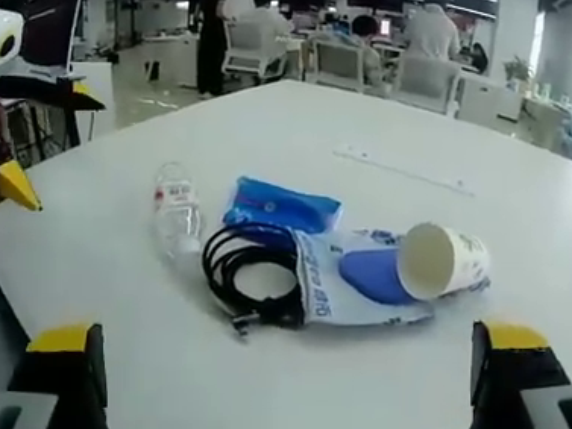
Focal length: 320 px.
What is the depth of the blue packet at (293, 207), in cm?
39.5
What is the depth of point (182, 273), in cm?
31.3
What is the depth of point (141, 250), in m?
0.335
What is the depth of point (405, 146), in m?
0.688
